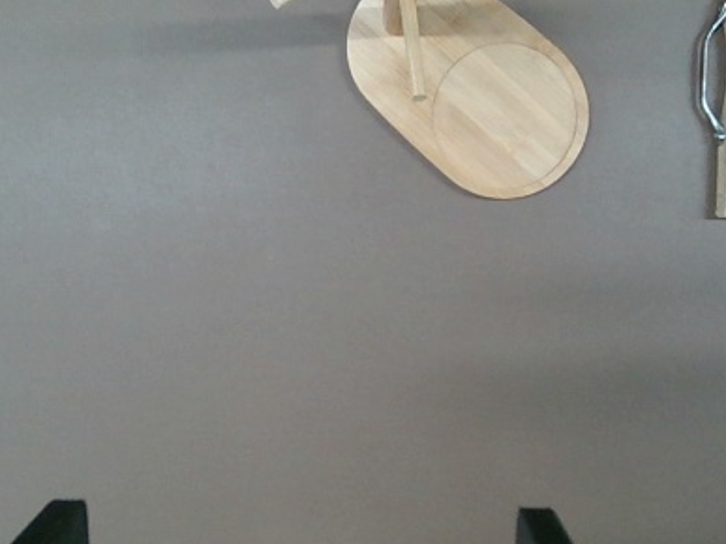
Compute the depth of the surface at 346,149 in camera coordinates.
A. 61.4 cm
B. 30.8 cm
A. 61.4 cm
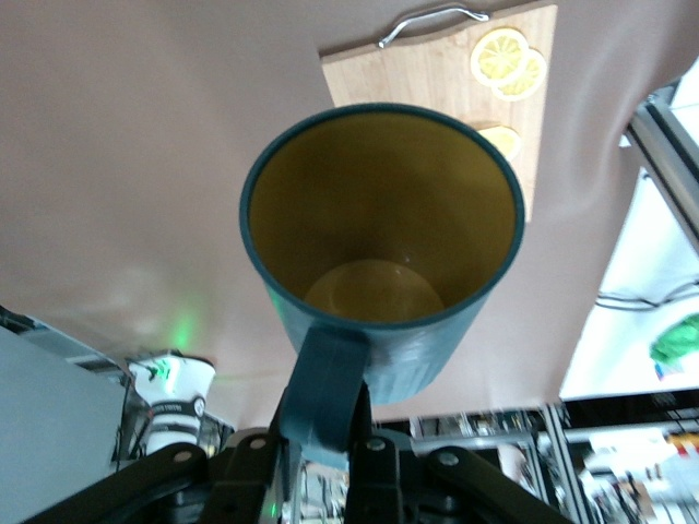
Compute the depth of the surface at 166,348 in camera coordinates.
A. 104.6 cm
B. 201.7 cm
A. 104.6 cm
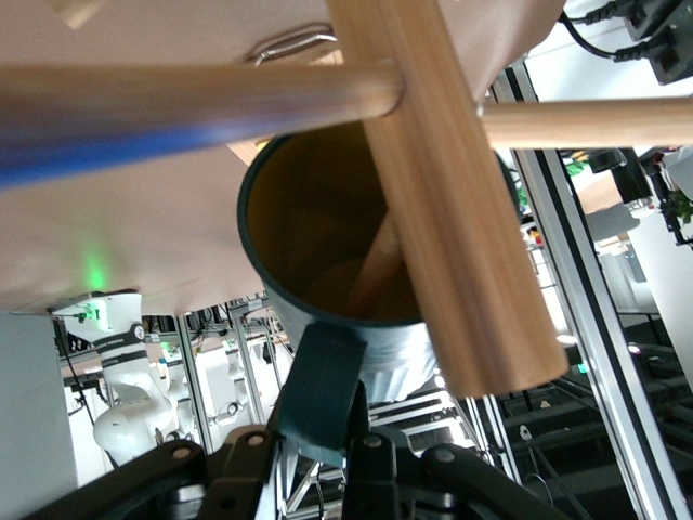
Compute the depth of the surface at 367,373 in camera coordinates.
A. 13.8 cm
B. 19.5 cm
A. 13.8 cm
